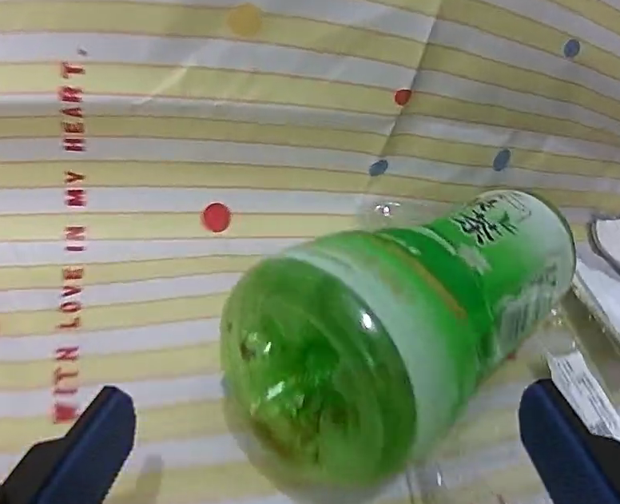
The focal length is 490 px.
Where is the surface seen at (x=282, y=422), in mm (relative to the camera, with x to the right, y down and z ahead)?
(-8, 46, 128)

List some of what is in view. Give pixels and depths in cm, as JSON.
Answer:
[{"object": "green plastic bottle", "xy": [392, 333], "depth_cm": 11.0}]

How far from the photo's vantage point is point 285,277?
0.391ft

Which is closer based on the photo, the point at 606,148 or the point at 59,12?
the point at 59,12

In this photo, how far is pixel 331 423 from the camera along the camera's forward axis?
0.119m

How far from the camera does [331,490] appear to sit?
15.7 centimetres

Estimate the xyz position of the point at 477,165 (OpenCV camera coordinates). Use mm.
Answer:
(98, -51, 275)

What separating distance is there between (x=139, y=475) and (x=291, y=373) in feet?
0.250

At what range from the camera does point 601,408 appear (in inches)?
7.77

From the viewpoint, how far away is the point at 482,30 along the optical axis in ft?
0.682

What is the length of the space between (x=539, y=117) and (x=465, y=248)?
0.164 meters

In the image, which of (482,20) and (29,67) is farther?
(482,20)

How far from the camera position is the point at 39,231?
0.714 ft

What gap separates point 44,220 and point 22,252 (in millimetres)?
20

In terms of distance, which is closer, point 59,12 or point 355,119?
point 59,12

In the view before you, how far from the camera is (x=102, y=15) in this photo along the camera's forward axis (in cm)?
17.2

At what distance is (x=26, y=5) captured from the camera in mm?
160
